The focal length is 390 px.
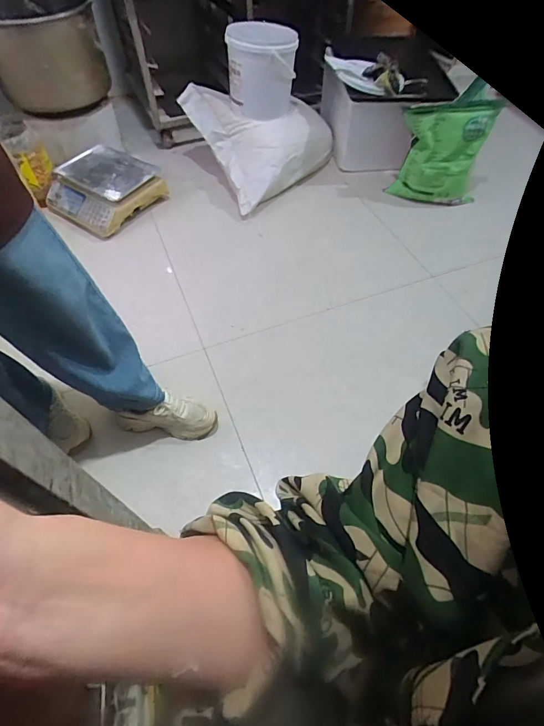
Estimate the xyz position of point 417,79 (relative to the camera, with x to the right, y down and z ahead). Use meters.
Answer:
(0.548, -1.067, 1.479)

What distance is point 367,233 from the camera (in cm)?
152.6

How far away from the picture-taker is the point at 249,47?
4.542 feet

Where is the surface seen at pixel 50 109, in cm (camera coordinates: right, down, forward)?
(-84.8, -97.1, 150.3)

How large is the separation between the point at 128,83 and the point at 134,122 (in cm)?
14.9

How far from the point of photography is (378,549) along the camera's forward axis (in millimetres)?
257

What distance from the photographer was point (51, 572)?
0.179 metres

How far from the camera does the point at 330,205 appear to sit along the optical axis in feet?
5.214

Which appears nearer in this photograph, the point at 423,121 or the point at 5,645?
the point at 5,645

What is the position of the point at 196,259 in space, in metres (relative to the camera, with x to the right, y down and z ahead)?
(-0.274, -0.374, 1.422)

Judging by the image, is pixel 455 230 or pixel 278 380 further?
pixel 455 230

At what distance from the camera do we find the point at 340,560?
273 millimetres

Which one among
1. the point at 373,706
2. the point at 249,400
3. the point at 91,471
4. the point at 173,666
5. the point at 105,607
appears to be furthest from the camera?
the point at 249,400

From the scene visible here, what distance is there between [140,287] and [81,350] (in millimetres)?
620

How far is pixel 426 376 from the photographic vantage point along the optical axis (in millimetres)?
1102

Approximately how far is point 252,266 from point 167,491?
0.856 metres

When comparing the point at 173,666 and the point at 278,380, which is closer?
the point at 173,666

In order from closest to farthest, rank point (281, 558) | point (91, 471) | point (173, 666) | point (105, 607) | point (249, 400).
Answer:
point (105, 607), point (173, 666), point (281, 558), point (91, 471), point (249, 400)

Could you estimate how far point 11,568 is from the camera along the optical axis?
16.6 cm

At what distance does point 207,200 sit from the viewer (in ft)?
5.045

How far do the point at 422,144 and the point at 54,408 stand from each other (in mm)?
1507

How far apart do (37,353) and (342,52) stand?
1630 mm

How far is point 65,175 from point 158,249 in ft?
1.479
